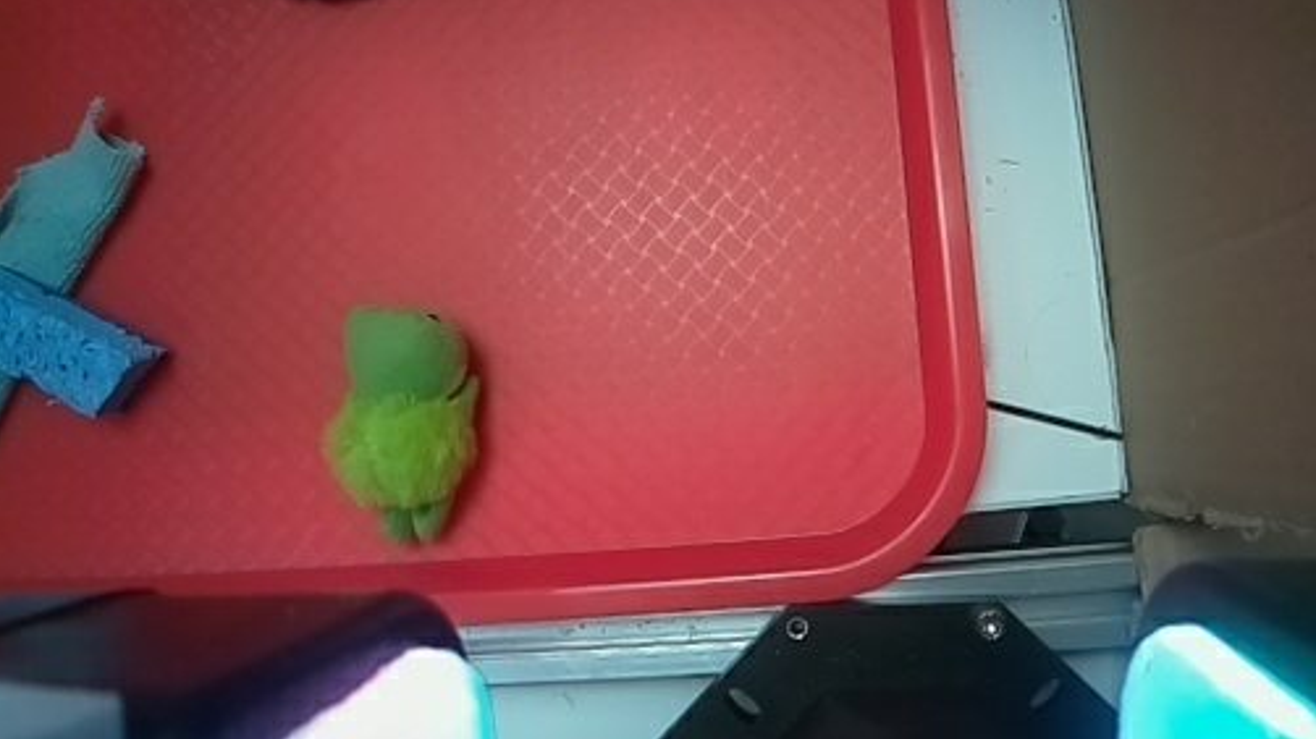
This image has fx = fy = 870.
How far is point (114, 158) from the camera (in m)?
0.290
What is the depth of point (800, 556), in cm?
27.5
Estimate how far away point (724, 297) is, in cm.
29.0
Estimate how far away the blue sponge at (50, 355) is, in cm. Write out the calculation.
Actual size ≈ 3.2 cm
Endpoints: (35, 387), (77, 302)
Size in pixels = √((77 - 35)² + (387 - 302)²) = 95 px
Depth = focal length × actual size / size in pixels = 870 × 3.2 / 95 = 29.3 cm
